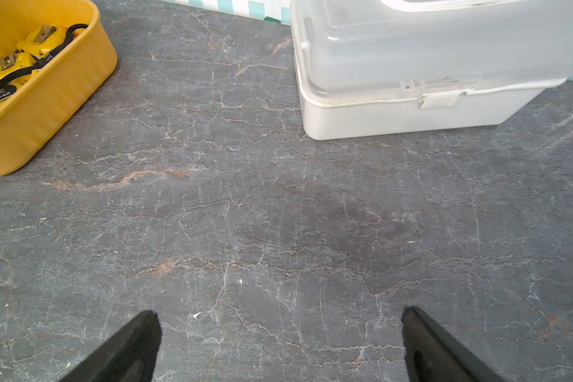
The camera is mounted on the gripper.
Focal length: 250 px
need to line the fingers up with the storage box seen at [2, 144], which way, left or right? left
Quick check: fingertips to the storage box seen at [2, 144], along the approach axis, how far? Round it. 19 cm
